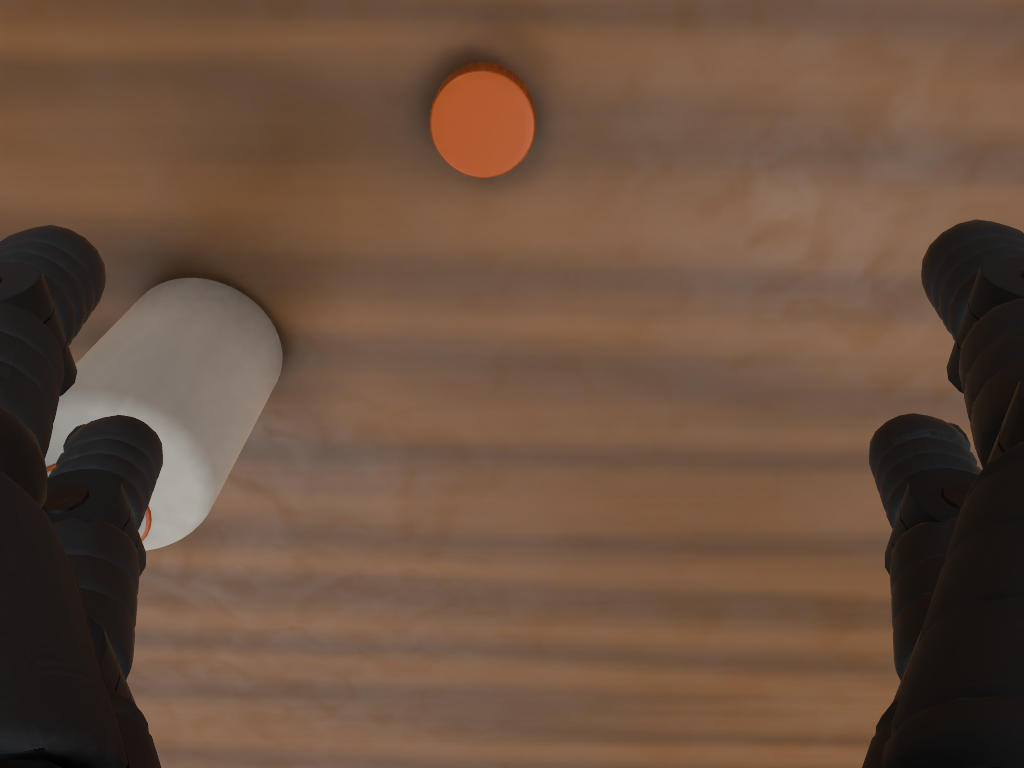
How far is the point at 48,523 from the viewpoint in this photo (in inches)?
2.73

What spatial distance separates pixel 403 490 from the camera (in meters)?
0.385

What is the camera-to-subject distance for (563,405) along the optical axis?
1.171ft

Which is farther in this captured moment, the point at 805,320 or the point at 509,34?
the point at 805,320

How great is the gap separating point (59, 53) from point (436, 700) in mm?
385

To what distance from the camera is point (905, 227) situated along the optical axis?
31.0cm

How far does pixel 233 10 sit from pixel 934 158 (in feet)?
0.868

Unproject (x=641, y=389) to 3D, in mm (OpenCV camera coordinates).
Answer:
(59, 2, 352)

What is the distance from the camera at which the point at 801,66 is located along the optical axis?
10.99 inches

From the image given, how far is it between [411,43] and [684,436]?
0.208 m

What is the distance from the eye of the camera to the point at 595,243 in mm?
315

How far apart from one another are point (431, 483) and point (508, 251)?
0.420ft

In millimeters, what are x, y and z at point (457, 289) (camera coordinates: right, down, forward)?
(-23, -40, 327)

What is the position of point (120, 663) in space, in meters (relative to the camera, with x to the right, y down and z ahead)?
(-0.053, 0.038, 0.105)

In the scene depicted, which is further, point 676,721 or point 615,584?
point 676,721

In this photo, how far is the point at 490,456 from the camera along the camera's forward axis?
0.373 m

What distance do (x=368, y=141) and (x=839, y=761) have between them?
474 mm

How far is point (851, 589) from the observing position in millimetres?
417

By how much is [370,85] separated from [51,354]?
21.4 cm

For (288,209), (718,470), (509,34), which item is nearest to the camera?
(509,34)

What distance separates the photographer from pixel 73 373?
0.111 metres

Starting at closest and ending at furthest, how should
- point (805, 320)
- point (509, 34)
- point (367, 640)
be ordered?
point (509, 34)
point (805, 320)
point (367, 640)

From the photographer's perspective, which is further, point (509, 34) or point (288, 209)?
point (288, 209)
